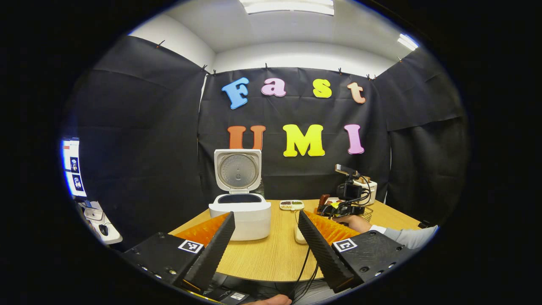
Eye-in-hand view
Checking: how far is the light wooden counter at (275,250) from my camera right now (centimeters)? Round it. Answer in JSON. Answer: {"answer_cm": 34}
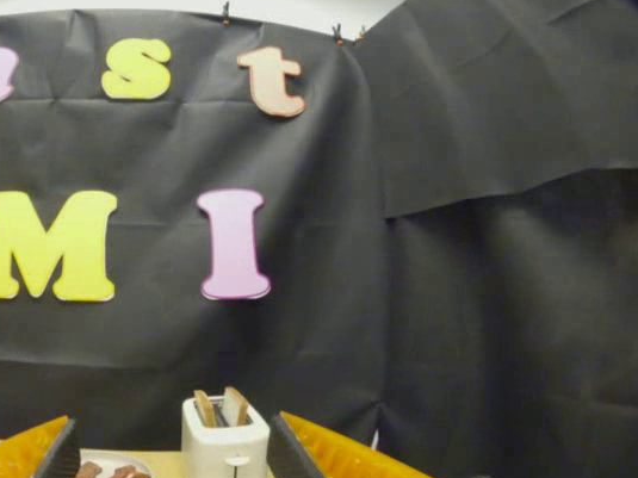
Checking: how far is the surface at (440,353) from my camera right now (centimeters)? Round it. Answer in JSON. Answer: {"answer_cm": 87}
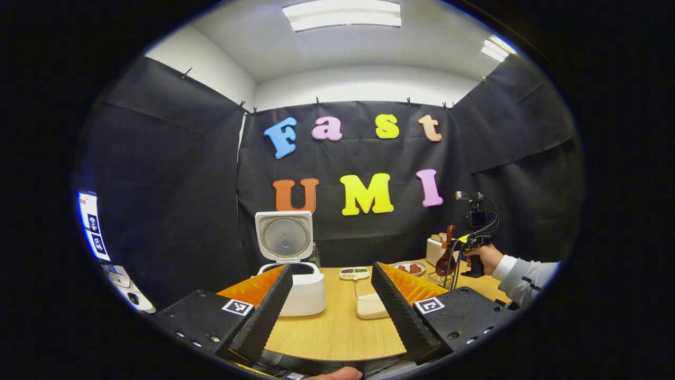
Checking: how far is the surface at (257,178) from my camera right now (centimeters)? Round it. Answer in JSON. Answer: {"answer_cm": 106}
